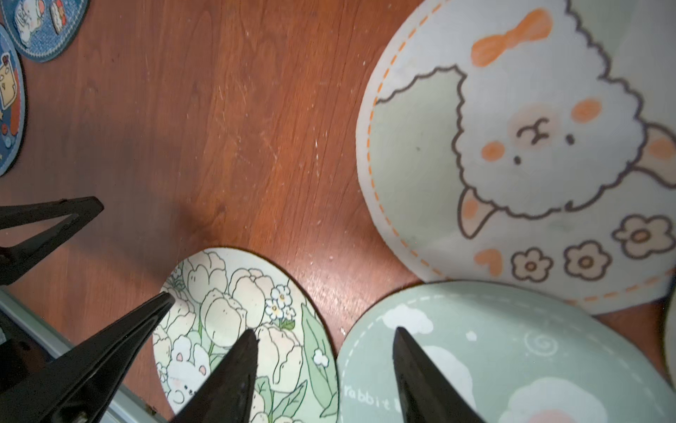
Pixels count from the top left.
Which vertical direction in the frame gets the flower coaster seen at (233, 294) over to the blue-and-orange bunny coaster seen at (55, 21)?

up

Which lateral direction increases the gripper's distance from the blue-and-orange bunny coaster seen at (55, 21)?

right

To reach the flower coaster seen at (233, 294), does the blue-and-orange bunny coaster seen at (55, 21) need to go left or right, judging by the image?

right

